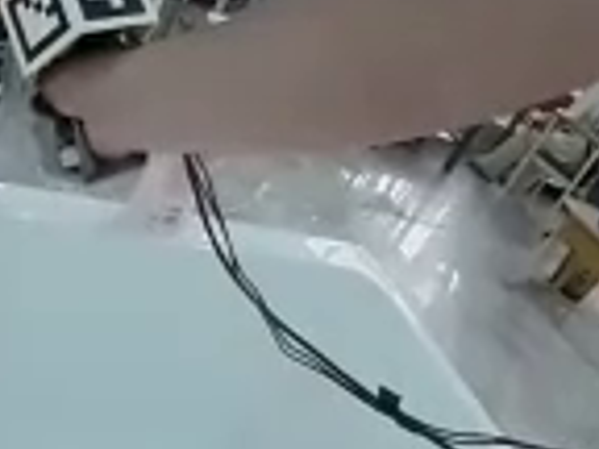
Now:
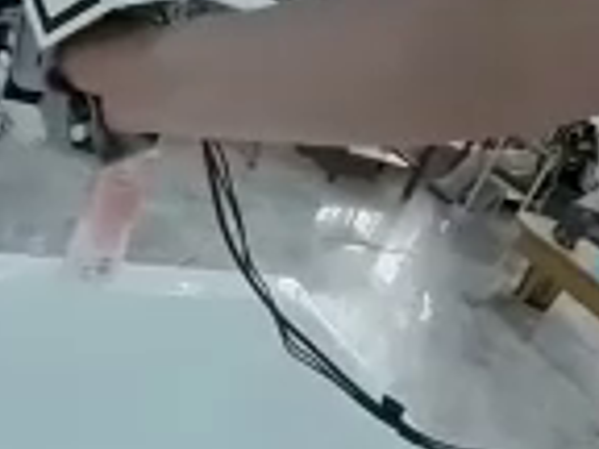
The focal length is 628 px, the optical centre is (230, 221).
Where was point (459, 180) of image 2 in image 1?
[501, 160]
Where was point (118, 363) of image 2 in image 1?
[181, 325]
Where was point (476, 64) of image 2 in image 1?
moved
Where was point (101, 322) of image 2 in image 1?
[164, 277]
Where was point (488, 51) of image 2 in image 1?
moved
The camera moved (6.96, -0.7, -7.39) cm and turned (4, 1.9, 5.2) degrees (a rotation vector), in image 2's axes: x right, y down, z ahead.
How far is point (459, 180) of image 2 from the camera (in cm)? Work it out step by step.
Match in image 1: (501, 160)
Lens distortion: too large to triangulate
Depth by eye ≈ 414.4 cm
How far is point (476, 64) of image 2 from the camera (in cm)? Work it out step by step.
Match in image 1: it moved, so can't triangulate
Depth by eye ≈ 29.5 cm
